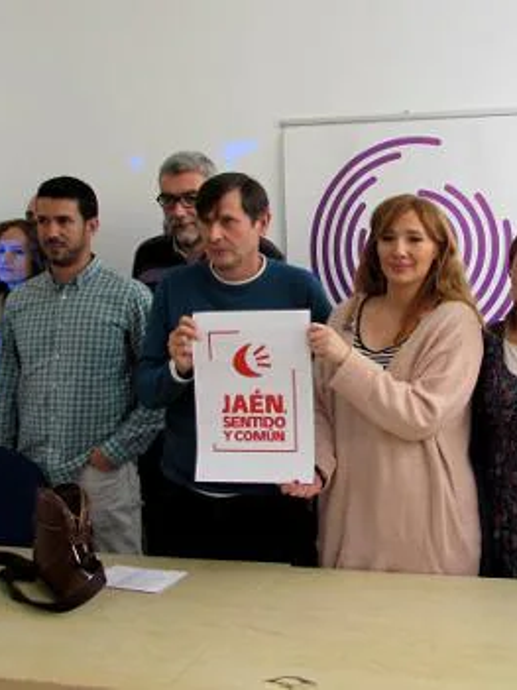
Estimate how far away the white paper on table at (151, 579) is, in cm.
215.4
